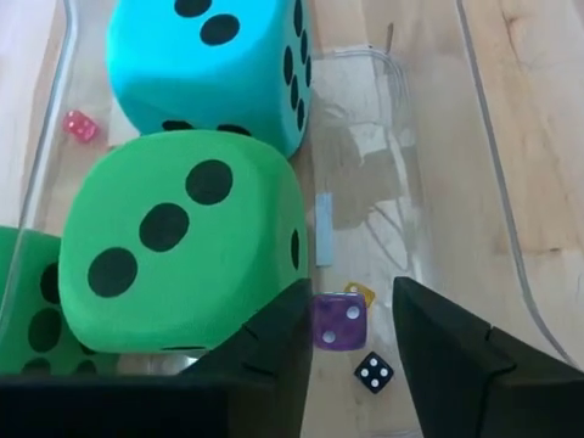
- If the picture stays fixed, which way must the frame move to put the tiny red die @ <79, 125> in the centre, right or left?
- left
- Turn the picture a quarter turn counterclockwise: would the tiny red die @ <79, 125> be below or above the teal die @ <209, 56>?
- below
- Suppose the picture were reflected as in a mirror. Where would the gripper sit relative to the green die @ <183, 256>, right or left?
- left
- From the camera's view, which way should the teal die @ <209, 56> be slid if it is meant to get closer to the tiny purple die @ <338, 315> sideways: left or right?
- right
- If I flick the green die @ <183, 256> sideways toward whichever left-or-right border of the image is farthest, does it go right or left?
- right
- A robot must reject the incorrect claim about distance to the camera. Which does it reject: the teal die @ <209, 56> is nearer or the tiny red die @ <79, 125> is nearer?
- the tiny red die is nearer
